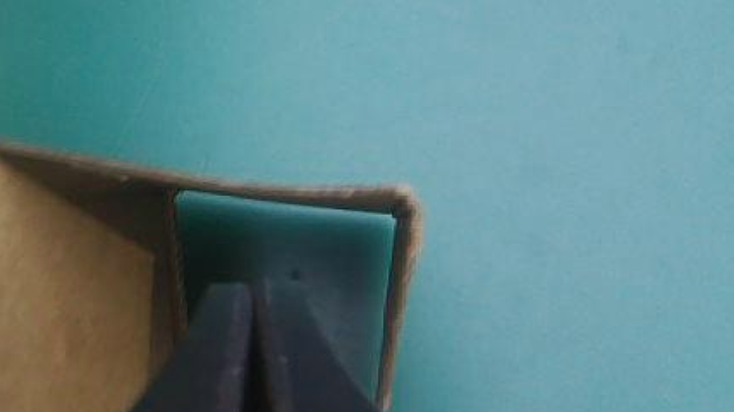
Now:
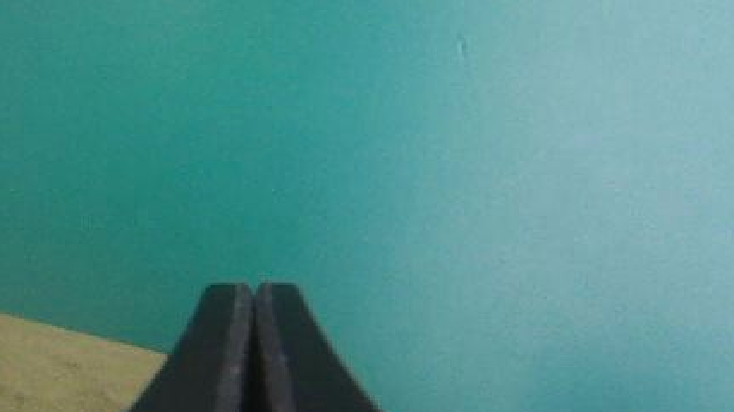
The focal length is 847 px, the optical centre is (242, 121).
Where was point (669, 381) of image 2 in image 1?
[445, 131]
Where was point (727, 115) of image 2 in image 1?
out of view
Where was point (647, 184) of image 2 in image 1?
[421, 18]
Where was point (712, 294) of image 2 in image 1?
[464, 77]
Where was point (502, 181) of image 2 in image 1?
[334, 27]
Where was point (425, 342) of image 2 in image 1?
[295, 136]
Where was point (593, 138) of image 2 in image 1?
out of view
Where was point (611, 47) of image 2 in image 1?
out of view
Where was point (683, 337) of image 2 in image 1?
[450, 104]
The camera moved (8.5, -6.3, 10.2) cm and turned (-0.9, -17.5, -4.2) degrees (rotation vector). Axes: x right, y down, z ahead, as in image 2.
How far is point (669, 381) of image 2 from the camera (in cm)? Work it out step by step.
In image 1: (445, 131)
Lens distortion: small
With the camera's turn undone = (445, 131) rotated by (0.9, 17.5, 4.2) degrees = (749, 145)
Disparity in y = 145 - 381 = -236 px
Pixels from centre = 145 - 121 = 24 px
Depth = (focal length * move down - pixels from centre * move ahead) / disparity = (847 * (-6.3) - 24 * 10.2) / (-236) = (-5336.1 - 244.8) / (-236) = -5580.9 / (-236) = 23.6 cm
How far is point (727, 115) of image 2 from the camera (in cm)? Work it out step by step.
In image 1: out of view, so can't triangulate
Depth: about 25.3 cm
